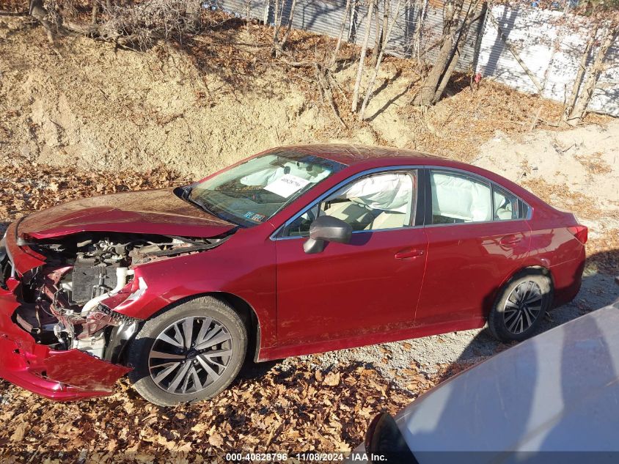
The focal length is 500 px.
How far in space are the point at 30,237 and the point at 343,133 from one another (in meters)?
9.35

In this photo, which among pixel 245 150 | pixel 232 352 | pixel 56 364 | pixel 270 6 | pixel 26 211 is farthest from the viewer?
pixel 270 6

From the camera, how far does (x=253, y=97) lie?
459 inches

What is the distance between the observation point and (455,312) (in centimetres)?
422

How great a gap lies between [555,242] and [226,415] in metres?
3.34

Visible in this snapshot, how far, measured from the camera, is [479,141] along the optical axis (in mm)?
13020

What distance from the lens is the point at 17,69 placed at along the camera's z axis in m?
9.30

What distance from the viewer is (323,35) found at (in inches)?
566

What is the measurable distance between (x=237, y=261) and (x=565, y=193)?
9823 mm

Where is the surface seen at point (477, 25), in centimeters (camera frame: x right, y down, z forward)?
(541, -665, 1596)

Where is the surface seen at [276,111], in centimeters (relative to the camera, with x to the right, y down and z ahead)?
(-79, -285, 1175)

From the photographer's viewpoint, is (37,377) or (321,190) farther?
(321,190)

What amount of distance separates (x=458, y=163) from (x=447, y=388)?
256cm

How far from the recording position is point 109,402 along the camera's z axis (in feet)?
10.8

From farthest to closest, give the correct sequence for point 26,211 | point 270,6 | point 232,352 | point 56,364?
point 270,6 → point 26,211 → point 232,352 → point 56,364

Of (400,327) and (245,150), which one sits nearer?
(400,327)

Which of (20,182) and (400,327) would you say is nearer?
(400,327)

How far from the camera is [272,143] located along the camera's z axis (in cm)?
1141

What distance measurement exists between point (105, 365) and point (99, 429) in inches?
20.2

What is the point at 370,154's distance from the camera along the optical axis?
4.18m

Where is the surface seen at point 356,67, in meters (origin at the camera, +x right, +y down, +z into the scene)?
(1.28, -4.53, 13.62)

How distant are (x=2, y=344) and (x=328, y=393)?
6.98ft

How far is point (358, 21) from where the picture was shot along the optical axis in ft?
47.3
